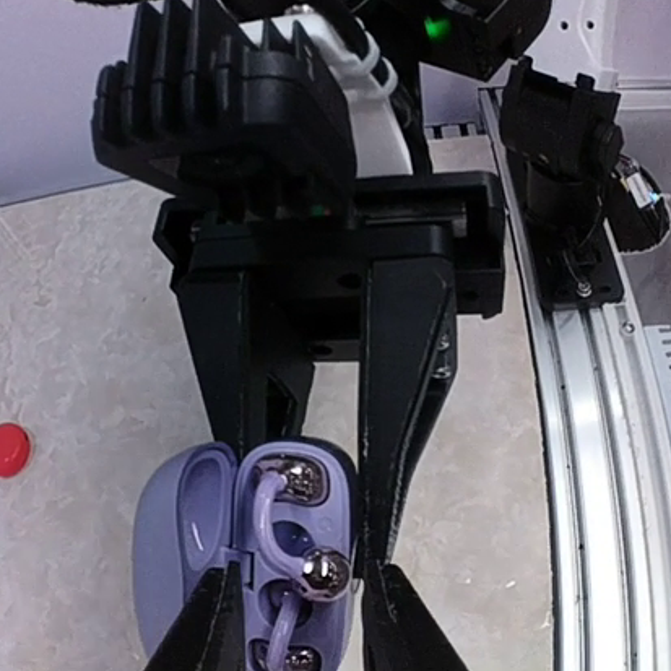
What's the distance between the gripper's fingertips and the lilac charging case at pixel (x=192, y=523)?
33 mm
